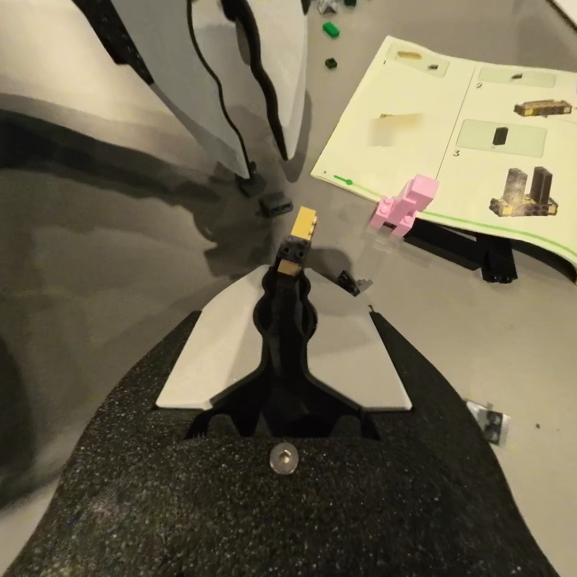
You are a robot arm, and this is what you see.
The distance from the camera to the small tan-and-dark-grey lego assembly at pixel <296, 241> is 13.8 centimeters.
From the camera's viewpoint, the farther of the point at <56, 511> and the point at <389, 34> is the point at <389, 34>.
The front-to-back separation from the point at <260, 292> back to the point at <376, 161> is 8.1 centimeters.
